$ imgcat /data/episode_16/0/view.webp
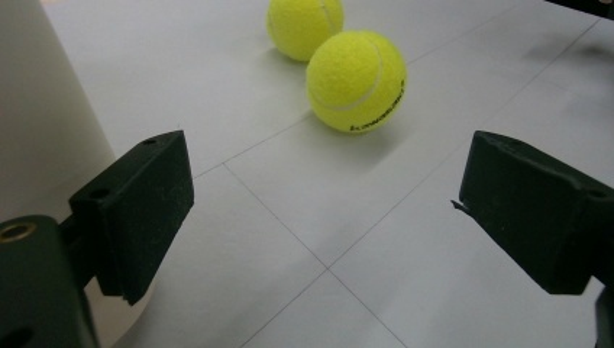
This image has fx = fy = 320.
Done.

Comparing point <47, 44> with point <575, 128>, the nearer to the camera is point <47, 44>.
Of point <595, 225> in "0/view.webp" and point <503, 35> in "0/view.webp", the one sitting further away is point <503, 35> in "0/view.webp".
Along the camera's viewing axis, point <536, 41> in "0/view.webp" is 0.38m out.
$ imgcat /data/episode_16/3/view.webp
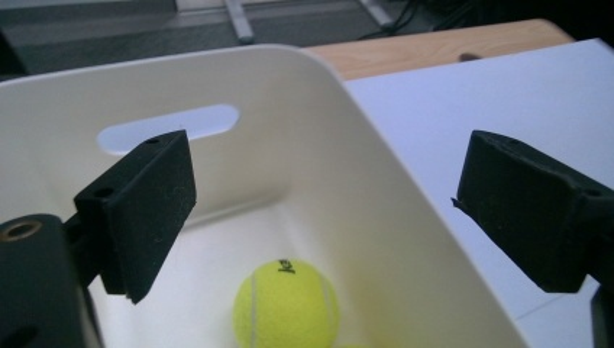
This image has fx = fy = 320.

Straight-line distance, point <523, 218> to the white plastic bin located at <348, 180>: 0.12m.
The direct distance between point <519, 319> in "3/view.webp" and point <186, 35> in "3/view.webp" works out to 1.62m.
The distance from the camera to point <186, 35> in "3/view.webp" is 1.47m.
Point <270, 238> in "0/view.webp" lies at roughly 0.16m from the camera.
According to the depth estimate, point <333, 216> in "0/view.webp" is 0.18m from the camera.
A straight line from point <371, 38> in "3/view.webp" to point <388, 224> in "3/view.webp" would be 1.73m long.
